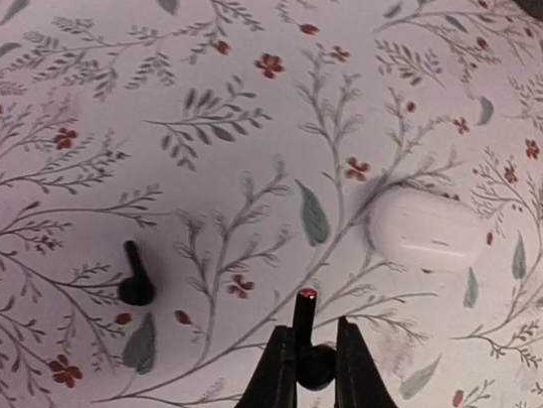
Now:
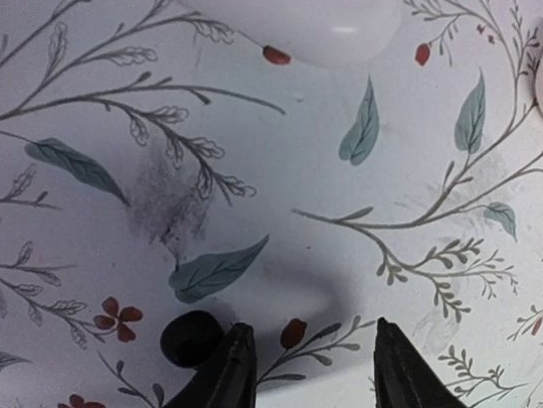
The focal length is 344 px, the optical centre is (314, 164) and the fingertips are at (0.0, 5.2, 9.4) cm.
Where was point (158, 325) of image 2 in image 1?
out of view
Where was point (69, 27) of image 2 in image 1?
[320, 281]
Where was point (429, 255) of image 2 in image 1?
[513, 337]
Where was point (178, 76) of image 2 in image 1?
[387, 293]
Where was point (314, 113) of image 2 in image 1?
[449, 291]
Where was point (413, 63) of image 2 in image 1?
[486, 246]
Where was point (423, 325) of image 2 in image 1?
[519, 374]
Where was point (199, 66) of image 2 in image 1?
[396, 286]
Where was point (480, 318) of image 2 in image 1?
out of view
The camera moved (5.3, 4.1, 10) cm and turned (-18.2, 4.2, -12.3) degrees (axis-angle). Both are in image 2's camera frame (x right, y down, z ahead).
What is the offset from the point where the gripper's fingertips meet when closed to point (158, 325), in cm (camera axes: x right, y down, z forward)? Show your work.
In image 1: out of view, so can't triangulate
Depth ≈ 8.7 cm
Right of the camera ≈ -4.6 cm
Down from the camera ≈ 4.7 cm
From the fingertips = (right, down, depth) − fingertips = (-4.6, 4.7, 8.7) − (0.0, 5.2, 9.4) = (-4.6, -0.5, -0.7) cm
Between the fingers? maybe
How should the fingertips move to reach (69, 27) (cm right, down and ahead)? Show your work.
In image 1: (320, 281)
Lens distortion: too large to triangulate
Depth ≈ 7.4 cm
Right of the camera ≈ -6.9 cm
Down from the camera ≈ -3.8 cm
From the fingertips = (right, down, depth) − fingertips = (-6.9, -3.8, 7.4) − (0.0, 5.2, 9.4) = (-6.9, -9.0, -2.0) cm
Between the fingers? no
